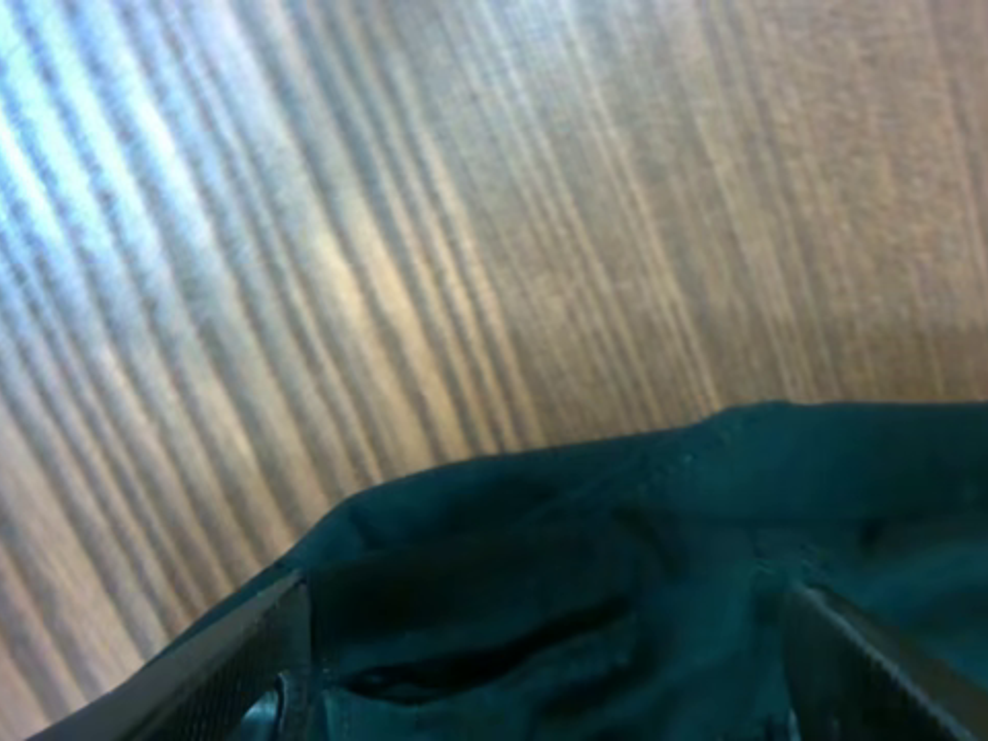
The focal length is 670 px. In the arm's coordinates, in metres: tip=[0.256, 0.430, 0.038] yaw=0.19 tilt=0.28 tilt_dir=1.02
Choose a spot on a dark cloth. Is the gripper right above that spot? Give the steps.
Dark cloth: at (550, 585)
Where the gripper would land: (526, 503)
Gap right in the image ≈ 0.004 m
Gap up in the image ≈ -0.015 m
Image right, in the arm's axes = (cos(yaw), sin(yaw)) = (cos(0.19), sin(0.19)) = (0.982, 0.189)
Image up, in the arm's axes = (-sin(yaw), cos(yaw)) = (-0.189, 0.982)
Move = gap right × image right + gap up × image up = 0.004 × (0.982, 0.189) + (-0.015) × (-0.189, 0.982) = (0.007, -0.014) m
Target = tip + move = (0.256, 0.430) + (0.007, -0.014) = (0.263, 0.416) m
Distance to move = √(0.007² + (-0.014)²) = 0.016 m
Lined up (within 0.02 m)? 0.016 < 0.02, so yes
